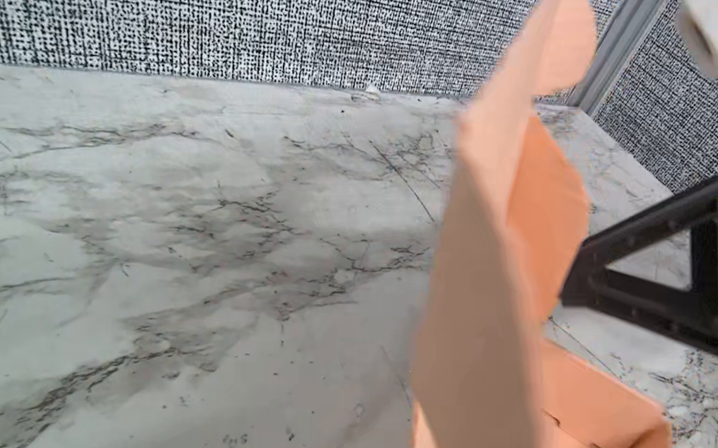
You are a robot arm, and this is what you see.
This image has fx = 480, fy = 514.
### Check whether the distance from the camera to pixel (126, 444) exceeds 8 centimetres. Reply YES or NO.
YES

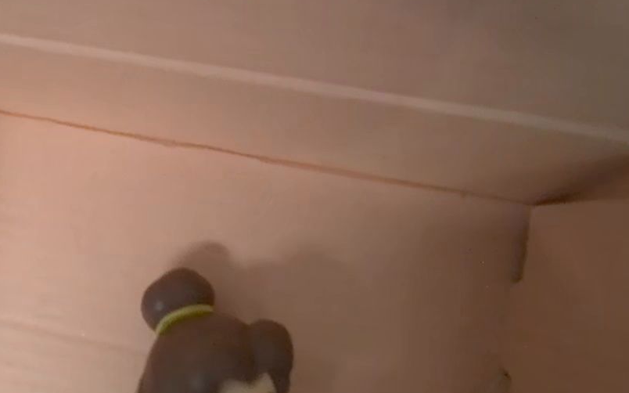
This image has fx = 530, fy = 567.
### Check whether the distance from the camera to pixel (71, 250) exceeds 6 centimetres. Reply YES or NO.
YES

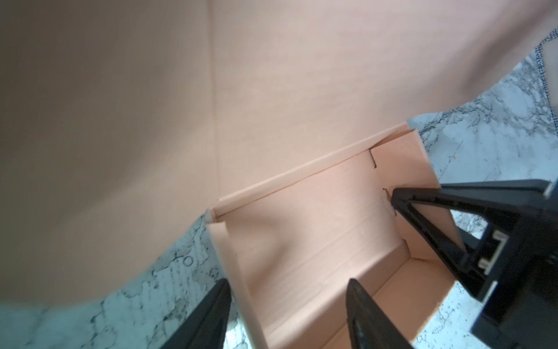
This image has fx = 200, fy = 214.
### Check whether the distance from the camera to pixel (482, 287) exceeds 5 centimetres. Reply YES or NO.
YES

